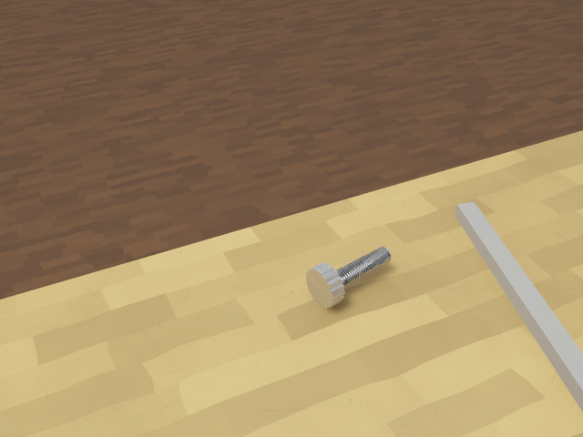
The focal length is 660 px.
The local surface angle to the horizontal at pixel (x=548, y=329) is 1 deg.
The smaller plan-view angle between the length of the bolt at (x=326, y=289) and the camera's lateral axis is 37 deg.
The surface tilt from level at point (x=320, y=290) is 90 deg.
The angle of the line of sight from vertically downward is 55 deg.
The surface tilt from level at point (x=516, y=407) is 0 deg.
